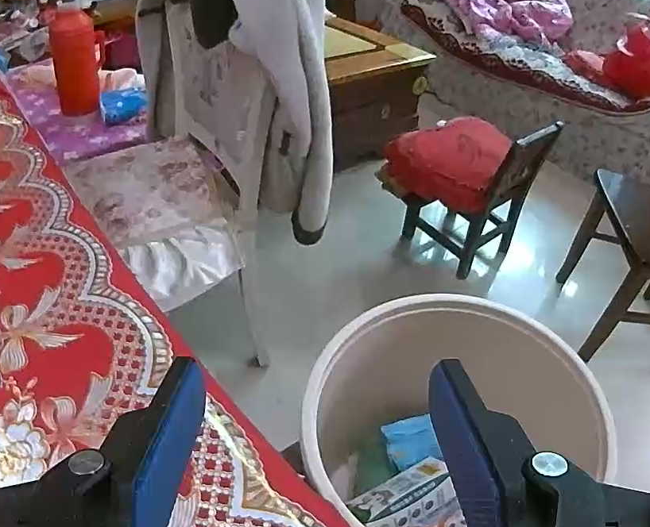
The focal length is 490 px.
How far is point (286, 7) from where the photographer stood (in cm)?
60.9

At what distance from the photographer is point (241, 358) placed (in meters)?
1.20

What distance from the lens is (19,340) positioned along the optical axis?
31.1cm

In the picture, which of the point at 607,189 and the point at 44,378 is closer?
the point at 44,378

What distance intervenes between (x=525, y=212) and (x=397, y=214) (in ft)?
1.78

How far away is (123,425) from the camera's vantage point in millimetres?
89

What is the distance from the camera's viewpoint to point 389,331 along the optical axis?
1.444 ft

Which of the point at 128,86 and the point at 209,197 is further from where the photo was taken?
the point at 128,86

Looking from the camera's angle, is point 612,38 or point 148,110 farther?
point 612,38

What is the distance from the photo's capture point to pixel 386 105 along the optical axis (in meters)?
1.78

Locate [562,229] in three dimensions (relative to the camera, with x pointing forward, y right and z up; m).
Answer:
(1.749, 0.922, 0.128)

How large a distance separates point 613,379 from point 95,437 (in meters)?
1.41

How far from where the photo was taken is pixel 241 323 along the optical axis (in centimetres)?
128.4

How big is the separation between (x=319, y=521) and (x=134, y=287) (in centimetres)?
23.4

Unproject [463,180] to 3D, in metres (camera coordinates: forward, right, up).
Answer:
(1.286, 0.378, 0.225)

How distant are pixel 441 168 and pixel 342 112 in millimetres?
512

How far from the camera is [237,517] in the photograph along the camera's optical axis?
24.3 centimetres

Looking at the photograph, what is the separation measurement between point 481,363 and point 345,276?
0.99m

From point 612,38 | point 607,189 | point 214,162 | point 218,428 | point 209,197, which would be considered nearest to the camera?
point 218,428

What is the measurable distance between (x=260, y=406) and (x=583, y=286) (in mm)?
1148

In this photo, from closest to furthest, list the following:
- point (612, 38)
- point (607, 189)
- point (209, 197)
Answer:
point (209, 197) → point (607, 189) → point (612, 38)

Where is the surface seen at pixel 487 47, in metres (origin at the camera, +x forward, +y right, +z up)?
(2.113, 0.789, 1.039)

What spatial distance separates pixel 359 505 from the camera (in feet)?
1.46
